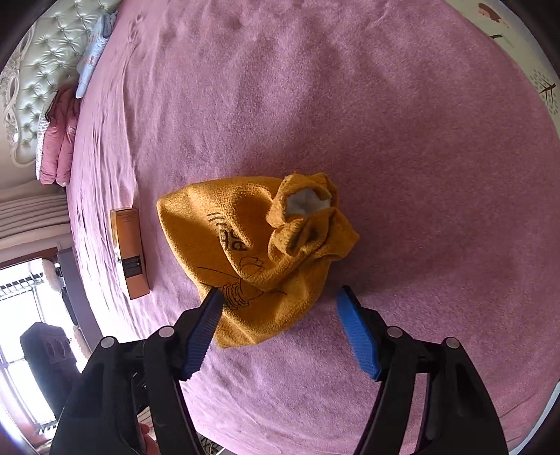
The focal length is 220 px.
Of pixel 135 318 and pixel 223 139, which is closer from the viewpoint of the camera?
pixel 223 139

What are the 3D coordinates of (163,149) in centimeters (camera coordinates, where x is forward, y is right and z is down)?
(18.8, -12.0, -8.9)

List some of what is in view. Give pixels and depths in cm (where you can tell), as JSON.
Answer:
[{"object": "orange cloth bag", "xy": [252, 259], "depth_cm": 10.6}, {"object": "pale tufted headboard", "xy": [46, 70]}, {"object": "pink pillow", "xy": [58, 147]}, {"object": "bright window", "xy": [25, 315]}]

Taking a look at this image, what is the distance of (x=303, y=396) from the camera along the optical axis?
0.148 meters

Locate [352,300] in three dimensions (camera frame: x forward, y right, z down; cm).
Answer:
(9.5, 3.5, 3.1)

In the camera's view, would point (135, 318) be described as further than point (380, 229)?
Yes

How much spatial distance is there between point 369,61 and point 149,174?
0.236 m

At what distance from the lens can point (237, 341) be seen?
0.444 feet

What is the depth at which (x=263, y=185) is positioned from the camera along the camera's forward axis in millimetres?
87

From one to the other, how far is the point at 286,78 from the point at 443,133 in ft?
0.326

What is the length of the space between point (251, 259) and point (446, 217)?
0.103 metres

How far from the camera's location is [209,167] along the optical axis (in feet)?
0.515

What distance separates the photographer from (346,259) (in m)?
0.115

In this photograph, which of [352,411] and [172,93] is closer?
[352,411]

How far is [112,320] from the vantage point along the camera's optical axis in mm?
554

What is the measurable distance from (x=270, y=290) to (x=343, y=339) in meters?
0.062

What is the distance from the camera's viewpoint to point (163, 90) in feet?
0.577

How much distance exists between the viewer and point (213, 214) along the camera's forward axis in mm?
115
